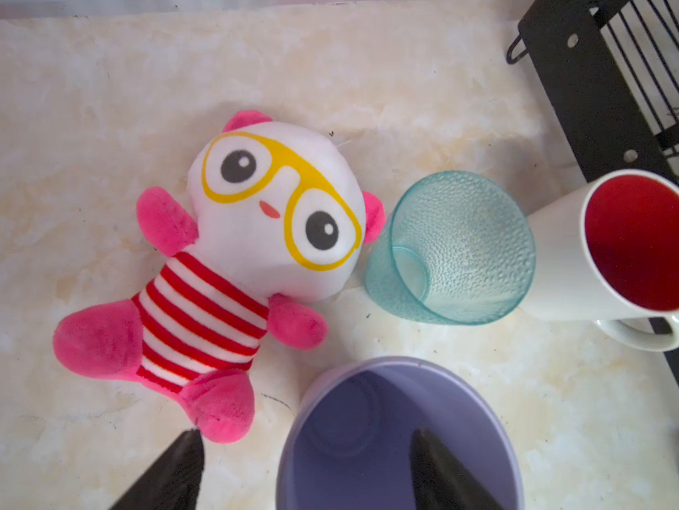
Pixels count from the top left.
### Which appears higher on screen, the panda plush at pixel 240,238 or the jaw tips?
the panda plush at pixel 240,238

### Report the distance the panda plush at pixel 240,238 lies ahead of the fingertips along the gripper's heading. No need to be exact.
~4 inches

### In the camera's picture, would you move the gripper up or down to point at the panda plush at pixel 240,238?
up

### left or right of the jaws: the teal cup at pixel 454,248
right

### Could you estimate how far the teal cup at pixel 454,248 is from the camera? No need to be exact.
~9 inches

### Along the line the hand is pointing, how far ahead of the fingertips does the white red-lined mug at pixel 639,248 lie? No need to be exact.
~5 inches

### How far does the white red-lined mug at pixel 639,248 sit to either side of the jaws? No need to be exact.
9 inches right

